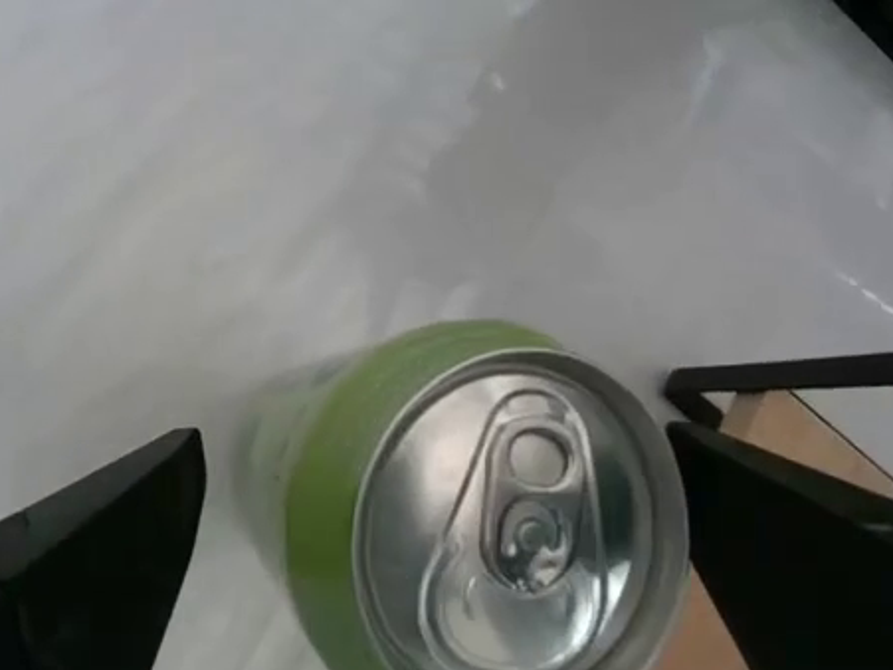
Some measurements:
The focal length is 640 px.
<question>In this picture, how far from the camera is the light-green can seen at x=511, y=526? I need it in metres. Tell me briefly.</question>
<answer>Approximately 0.085 m.</answer>
